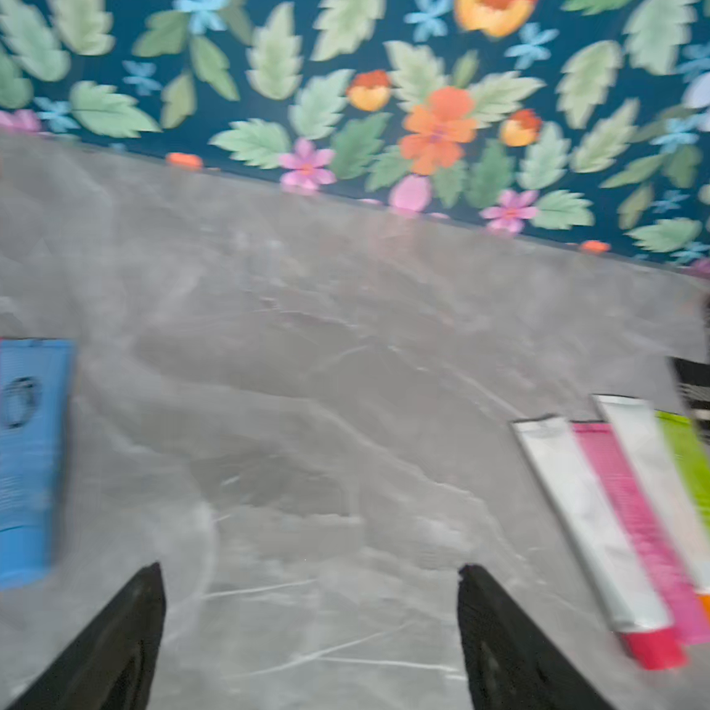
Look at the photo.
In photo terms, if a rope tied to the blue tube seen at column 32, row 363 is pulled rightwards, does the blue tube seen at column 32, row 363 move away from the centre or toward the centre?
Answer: Toward the centre
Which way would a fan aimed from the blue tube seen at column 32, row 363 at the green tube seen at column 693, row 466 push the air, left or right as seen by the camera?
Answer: Right
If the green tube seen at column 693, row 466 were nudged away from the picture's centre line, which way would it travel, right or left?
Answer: Right
